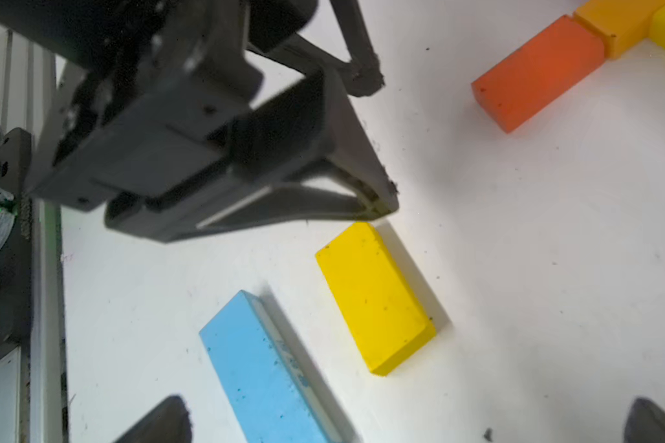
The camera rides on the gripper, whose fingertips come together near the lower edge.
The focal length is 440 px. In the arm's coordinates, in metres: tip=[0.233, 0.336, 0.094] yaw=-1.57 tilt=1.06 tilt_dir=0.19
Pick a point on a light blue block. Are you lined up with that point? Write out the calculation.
Light blue block: at (271, 400)
Going straight down, the gripper lands at: (472, 442)
Error right in the image ≈ -0.081 m
Error up in the image ≈ 0.014 m
Image right, in the arm's axes = (cos(yaw), sin(yaw)) = (cos(-1.57), sin(-1.57)) = (0.001, -1.000)
Image up, in the arm's axes = (-sin(yaw), cos(yaw)) = (1.000, 0.001)
Move = error right × image right + error up × image up = -0.081 × (0.001, -1.000) + 0.014 × (1.000, 0.001) = (0.014, 0.081) m
New position = tip + move = (0.233, 0.336) + (0.014, 0.081) = (0.247, 0.417) m
Distance to move = √(0.014² + 0.081²) = 0.082 m
Lined up (within 0.02 m)? 0.082 ≥ 0.02, so no
